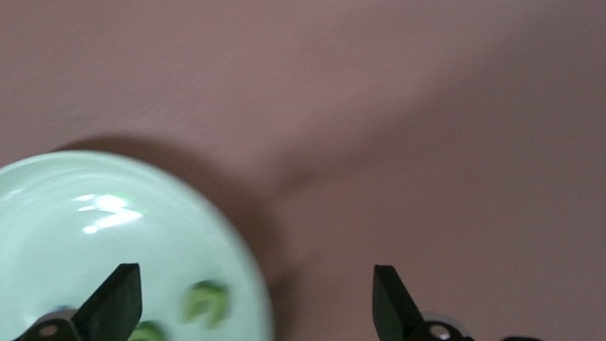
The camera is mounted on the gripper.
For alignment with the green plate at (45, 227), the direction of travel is left.
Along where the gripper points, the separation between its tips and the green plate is 7.6cm.
